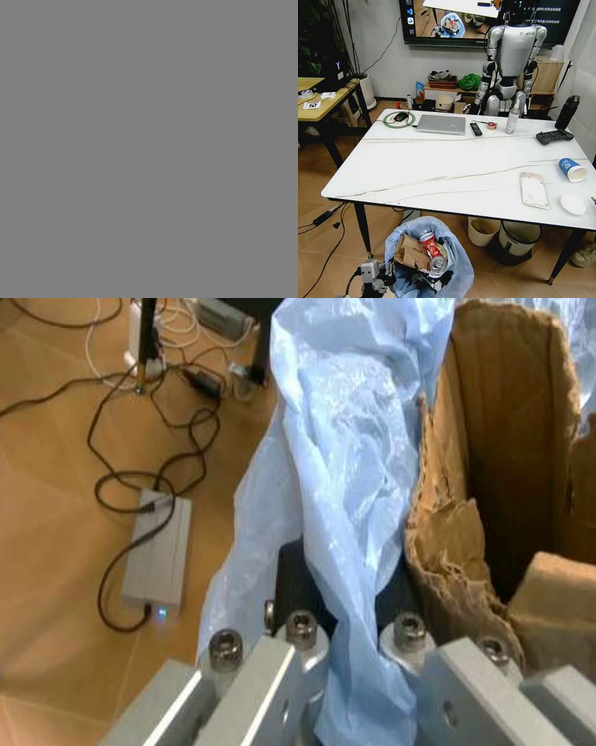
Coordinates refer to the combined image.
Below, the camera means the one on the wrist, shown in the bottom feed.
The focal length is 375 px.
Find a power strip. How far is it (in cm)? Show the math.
Pixel: (156, 557)
Edge pixels: (135, 544), (186, 552)
Span in the image = √((186 - 135)² + (552 - 544)²) = 52 px
Actual span ≈ 12.3 cm
Depth = focal length × actual span / span in the image = 375 × 12.3 / 52 = 88.7 cm
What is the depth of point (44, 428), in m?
1.019
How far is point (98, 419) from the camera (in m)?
1.101
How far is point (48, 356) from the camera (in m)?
1.141
